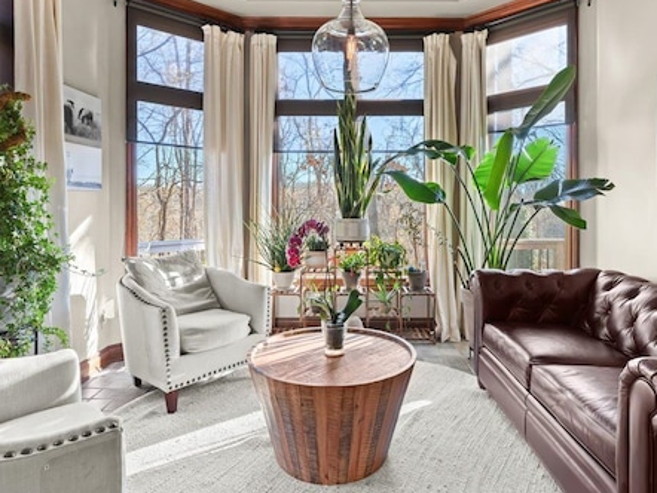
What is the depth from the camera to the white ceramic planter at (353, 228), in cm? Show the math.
Edges: (333, 230), (369, 230)
True size across the line of sight ≈ 21.7 cm
Size in pixels = 369 - 333 = 36 px
Focal length ≈ 470 px
Distance from the camera = focal length × true size / size in pixels = 470 × 21.7 / 36 = 283.3 cm
